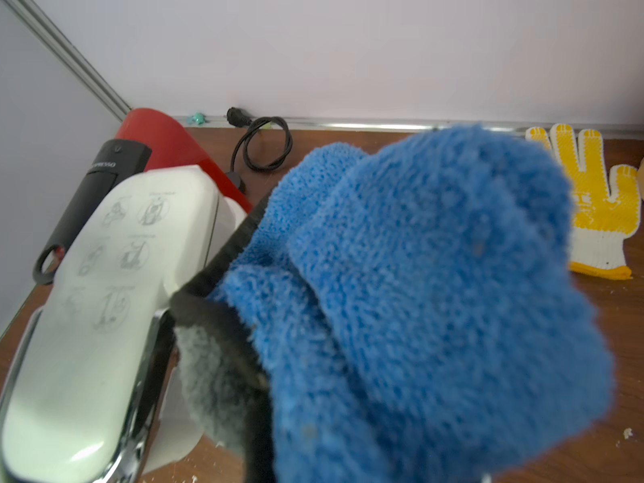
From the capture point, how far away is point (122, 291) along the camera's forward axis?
0.499 ft

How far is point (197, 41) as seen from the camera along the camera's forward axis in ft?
1.549

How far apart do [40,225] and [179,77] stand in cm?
40.8

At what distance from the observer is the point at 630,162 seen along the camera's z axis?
14.88 inches

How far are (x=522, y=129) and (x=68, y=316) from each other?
1.925 feet

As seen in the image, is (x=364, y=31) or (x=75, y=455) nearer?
(x=75, y=455)

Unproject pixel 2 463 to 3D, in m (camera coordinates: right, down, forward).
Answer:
(-0.153, 0.098, 0.124)

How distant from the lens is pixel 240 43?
1.494 feet

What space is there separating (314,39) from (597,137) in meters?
0.425

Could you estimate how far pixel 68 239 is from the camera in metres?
0.236

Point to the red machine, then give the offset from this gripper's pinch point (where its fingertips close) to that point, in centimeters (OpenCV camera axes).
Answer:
[164, 134], offset (-18.6, -17.0, 22.2)

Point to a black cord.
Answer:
[262,144]

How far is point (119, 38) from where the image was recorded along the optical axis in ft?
1.664

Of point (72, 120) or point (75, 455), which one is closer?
point (75, 455)

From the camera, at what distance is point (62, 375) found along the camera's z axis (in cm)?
13.6

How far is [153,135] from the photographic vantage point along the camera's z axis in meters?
0.310

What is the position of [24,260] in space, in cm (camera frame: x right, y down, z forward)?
(-60.2, 3.6, 52.8)

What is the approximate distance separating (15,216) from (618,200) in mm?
985

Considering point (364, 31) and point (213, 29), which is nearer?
point (364, 31)

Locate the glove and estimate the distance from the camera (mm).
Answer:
(594,200), 357 mm

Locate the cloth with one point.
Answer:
[418, 293]
